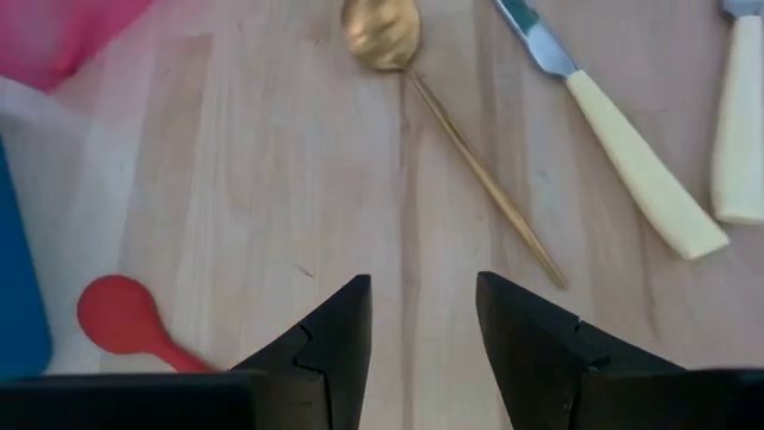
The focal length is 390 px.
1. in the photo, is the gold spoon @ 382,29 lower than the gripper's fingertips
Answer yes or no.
no
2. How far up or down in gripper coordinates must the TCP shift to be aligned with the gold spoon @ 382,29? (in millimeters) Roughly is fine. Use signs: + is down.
-83
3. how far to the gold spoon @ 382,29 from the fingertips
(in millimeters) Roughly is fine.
173
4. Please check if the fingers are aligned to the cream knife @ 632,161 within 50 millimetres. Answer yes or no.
no
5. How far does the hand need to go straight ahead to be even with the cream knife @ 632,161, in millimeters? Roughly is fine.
82
